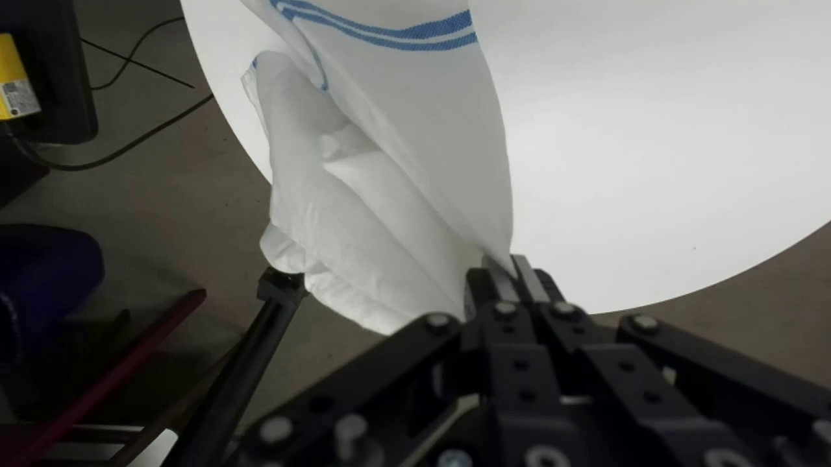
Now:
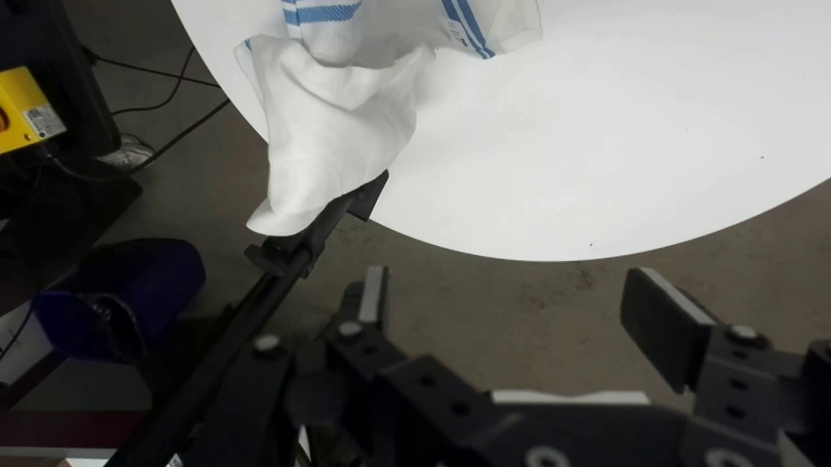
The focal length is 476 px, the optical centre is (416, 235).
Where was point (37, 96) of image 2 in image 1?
[17, 70]
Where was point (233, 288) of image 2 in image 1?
[134, 293]
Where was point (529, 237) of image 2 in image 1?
hidden
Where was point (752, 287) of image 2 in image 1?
hidden
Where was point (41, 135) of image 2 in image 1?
[13, 112]
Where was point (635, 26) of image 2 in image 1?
[617, 120]
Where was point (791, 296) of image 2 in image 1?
hidden
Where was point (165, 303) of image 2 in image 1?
[54, 301]
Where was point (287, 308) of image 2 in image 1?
[193, 321]
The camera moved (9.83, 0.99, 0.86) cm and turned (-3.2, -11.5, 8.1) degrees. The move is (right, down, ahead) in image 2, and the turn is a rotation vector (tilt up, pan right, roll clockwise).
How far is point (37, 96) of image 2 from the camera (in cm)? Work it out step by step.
In image 1: (17, 70)
Lens distortion: small
With the camera's turn undone = (17, 70) rotated by (3.2, 11.5, -8.1) degrees = (135, 109)
Disparity in x = 135 − 37 = 98 px
Pixels from centre = 135 − 416 = -281 px
Depth = (focal length × move right − pixels from centre × move ahead) ÷ disparity = (476 × 9.83 − (-281) × 0.86) ÷ 98 = (4679.08 − (-241.66)) ÷ 98 = 4920.74 ÷ 98 = 50.2 cm
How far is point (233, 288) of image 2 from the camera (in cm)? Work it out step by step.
In image 1: (134, 293)
Lens distortion: small
With the camera's turn undone = (134, 293) rotated by (3.2, 11.5, -8.1) degrees = (260, 291)
Disparity in x = 260 − 233 = 27 px
Pixels from centre = 260 − 416 = -156 px
Depth = (focal length × move right − pixels from centre × move ahead) ÷ disparity = (476 × 9.83 − (-156) × 0.86) ÷ 27 = (4679.08 − (-134.16)) ÷ 27 = 4813.24 ÷ 27 = 178.3 cm
